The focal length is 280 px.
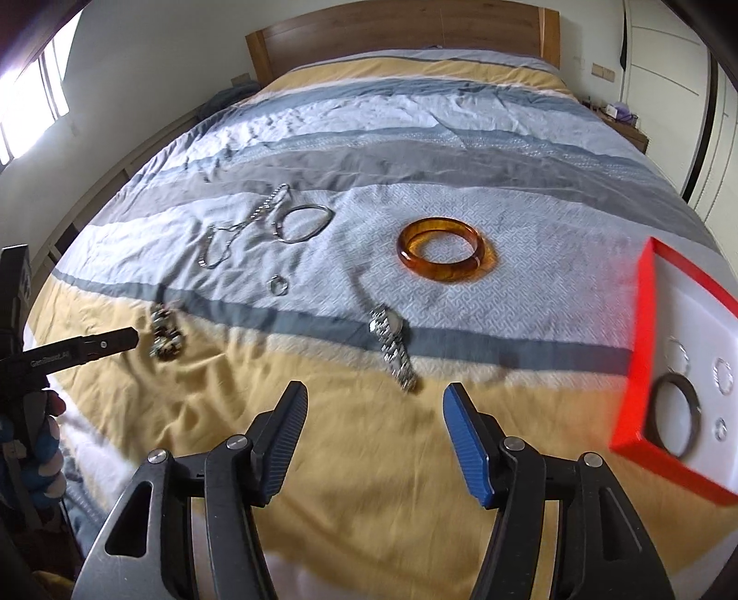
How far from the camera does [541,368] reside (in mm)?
166

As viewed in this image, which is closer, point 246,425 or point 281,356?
point 246,425

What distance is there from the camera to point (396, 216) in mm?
270

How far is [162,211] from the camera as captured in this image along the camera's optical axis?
41.7cm

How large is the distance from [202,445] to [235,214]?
0.29 meters

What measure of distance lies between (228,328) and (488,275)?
0.22 metres

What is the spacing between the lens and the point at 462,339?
18.8 cm

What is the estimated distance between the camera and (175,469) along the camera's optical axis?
62 mm

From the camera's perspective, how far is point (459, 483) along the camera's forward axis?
0.440 feet

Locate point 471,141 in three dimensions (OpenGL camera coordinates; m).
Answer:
(0.152, 0.271, -0.372)

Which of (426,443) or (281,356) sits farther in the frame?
(281,356)

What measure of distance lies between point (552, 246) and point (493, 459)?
0.22m

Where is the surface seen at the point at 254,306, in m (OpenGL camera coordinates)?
(-0.107, 0.006, -0.237)

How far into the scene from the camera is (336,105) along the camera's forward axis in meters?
0.64

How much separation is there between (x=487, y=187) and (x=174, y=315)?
0.36 metres

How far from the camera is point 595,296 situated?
185 mm

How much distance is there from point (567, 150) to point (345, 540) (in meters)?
0.59

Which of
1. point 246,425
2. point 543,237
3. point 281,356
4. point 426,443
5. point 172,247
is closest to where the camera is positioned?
point 426,443

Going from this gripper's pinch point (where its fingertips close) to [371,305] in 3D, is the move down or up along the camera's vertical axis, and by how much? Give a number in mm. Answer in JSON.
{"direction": "up", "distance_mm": 43}

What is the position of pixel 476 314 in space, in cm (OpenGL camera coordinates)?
(7.3, 0.0, -19.6)

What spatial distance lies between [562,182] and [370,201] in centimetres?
25.0

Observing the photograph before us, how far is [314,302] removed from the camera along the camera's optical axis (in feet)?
0.74

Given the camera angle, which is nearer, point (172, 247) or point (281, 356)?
point (281, 356)

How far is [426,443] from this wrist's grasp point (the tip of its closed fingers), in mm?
53

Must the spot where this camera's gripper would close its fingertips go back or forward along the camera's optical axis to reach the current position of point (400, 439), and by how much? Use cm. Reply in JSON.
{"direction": "forward", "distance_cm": 2.6}

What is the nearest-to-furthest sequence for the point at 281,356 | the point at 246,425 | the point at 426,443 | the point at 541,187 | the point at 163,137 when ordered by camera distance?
the point at 426,443 → the point at 246,425 → the point at 281,356 → the point at 541,187 → the point at 163,137

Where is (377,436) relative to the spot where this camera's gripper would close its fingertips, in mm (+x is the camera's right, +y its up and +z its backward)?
(0, -36, -29)
